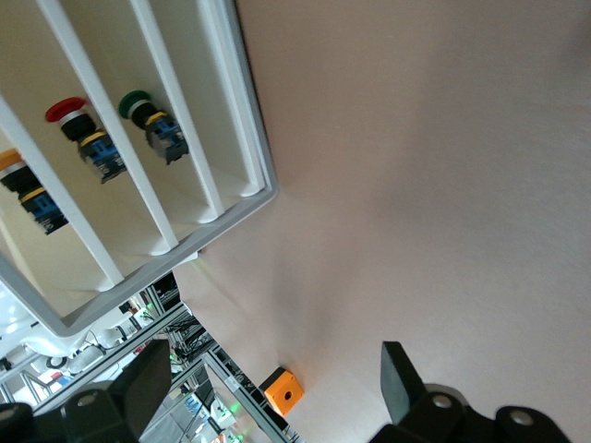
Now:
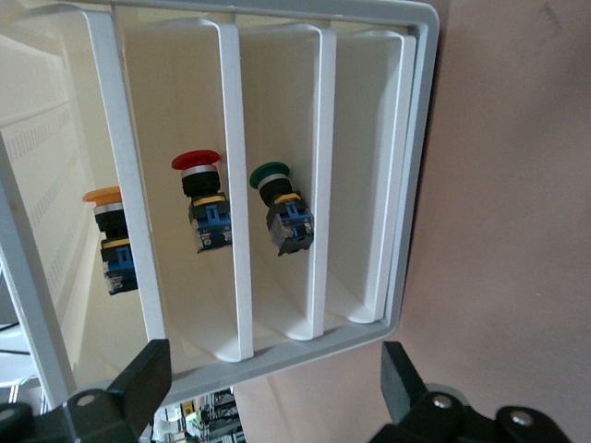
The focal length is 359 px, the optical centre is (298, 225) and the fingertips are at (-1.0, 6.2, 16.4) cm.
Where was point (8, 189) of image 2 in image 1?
out of view
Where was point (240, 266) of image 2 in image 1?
[140, 180]
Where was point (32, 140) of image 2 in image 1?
out of view
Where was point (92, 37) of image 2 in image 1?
out of view
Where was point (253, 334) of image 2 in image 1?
[173, 231]
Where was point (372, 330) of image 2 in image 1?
[260, 197]
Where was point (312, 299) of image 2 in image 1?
[206, 189]
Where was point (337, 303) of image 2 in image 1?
[229, 188]
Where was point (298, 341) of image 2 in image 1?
[209, 223]
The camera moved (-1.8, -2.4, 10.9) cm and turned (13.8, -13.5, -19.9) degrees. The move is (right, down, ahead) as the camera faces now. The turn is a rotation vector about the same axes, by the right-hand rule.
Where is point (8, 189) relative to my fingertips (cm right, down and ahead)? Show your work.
Same point in image 1: out of view, so can't triangulate
Depth by eye ~ 18.9 cm
Right of the camera = (x - centre x) * depth / focal length = (8 - 298) * 18.9 / 359 = -15.3 cm
Down from the camera = (y - centre y) * depth / focal length = (189 - 225) * 18.9 / 359 = -1.9 cm
Offset = (right, down, depth) - fingertips = (-15.3, -1.9, 18.9) - (-1.0, 6.2, 16.4) = (-14.3, -8.1, 2.5) cm
Would the fingertips close on that exact spot? no
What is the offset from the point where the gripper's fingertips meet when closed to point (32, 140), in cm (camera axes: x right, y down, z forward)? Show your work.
Same point in image 1: out of view, so can't triangulate
Depth by eye ~ 26.5 cm
Right of the camera ~ -19.9 cm
Down from the camera ~ -6.3 cm
Offset = (right, down, depth) - fingertips = (-19.9, -6.3, 26.5) - (-1.0, 6.2, 16.4) = (-18.9, -12.5, 10.1) cm
Would the fingertips close on that exact spot? no
